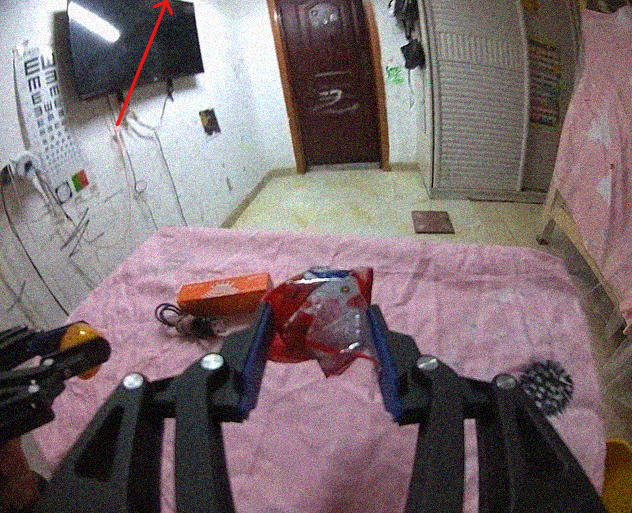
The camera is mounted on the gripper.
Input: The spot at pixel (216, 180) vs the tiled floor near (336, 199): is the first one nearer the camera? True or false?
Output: true
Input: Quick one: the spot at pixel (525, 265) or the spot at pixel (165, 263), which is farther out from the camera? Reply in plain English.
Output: Comparing how far the spot at pixel (165, 263) and the spot at pixel (525, 265) are from the camera, the farther is the spot at pixel (165, 263).
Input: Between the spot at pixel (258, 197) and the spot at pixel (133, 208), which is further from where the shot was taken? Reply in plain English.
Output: Of the two, the spot at pixel (133, 208) and the spot at pixel (258, 197), the farther is the spot at pixel (258, 197).
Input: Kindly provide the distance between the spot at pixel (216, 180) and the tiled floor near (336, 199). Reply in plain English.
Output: A string stretched from the spot at pixel (216, 180) to the tiled floor near (336, 199) would measure 0.92 meters.
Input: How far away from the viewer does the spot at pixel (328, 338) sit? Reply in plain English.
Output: The spot at pixel (328, 338) is at a depth of 0.11 meters.
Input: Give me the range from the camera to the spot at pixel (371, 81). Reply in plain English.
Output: From where the picture was taken, the spot at pixel (371, 81) is about 2.05 meters away.
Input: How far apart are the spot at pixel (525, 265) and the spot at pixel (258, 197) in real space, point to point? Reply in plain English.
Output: distance from the spot at pixel (525, 265) to the spot at pixel (258, 197) is roughly 2.31 meters
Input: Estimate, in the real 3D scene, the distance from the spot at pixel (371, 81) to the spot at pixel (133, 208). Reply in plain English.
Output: In the real scene, the spot at pixel (371, 81) and the spot at pixel (133, 208) are separated by 2.16 meters, point to point.
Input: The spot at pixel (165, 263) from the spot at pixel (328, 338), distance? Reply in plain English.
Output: The straight-line distance between the spot at pixel (165, 263) and the spot at pixel (328, 338) is 0.30 meters.
